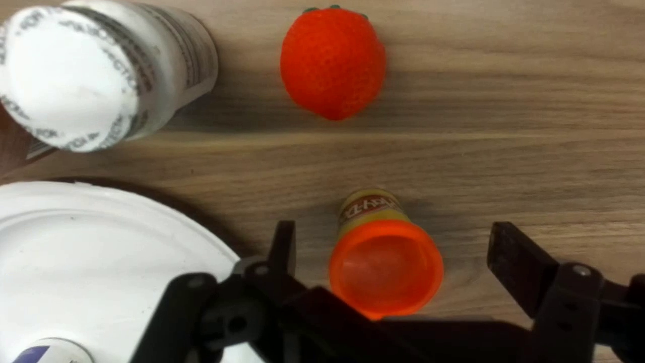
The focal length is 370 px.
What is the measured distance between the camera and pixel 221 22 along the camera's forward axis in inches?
6.81

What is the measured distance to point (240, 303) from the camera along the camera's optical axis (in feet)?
0.364

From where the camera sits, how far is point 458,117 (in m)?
0.193

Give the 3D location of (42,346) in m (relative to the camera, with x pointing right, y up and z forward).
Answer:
(-0.181, -0.104, 0.238)

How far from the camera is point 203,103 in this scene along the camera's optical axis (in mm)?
188

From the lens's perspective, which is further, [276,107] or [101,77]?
[276,107]

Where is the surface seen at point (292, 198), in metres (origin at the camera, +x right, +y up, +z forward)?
(-0.018, -0.008, 0.210)

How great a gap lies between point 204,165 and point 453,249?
0.508ft

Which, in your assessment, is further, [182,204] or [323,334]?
[182,204]

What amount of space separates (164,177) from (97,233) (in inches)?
2.17

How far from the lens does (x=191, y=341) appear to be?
0.086 m

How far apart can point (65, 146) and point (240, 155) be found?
0.313 feet

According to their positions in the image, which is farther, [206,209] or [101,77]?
[206,209]

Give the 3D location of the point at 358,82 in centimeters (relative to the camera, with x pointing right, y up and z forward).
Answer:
(1.3, 3.9, 14.4)

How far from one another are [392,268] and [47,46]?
0.146 m

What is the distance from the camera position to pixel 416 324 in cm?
9.5

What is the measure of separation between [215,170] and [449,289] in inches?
6.42

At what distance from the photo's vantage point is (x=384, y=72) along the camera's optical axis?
15.8cm

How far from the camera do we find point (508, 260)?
0.144 m

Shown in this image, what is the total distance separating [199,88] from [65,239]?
0.450 feet

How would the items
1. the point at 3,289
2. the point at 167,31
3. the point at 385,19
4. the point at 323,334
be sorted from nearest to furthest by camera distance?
1. the point at 323,334
2. the point at 167,31
3. the point at 385,19
4. the point at 3,289

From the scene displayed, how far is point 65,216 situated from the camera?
0.206 m

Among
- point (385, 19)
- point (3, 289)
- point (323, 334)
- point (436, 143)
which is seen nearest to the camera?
point (323, 334)
